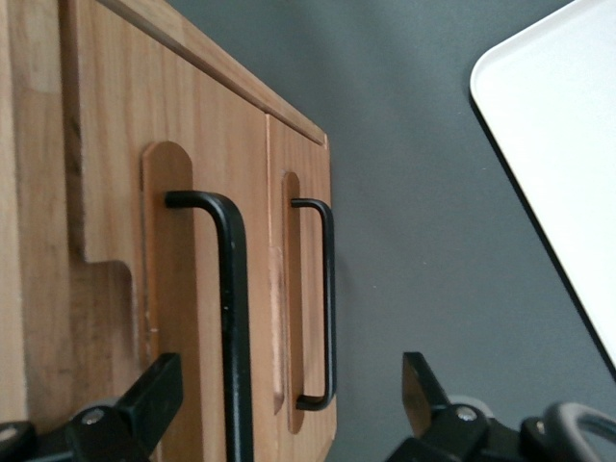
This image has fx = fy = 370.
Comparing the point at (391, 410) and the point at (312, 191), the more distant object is the point at (391, 410).
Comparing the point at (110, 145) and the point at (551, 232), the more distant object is the point at (551, 232).
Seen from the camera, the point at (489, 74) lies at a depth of 35 cm.
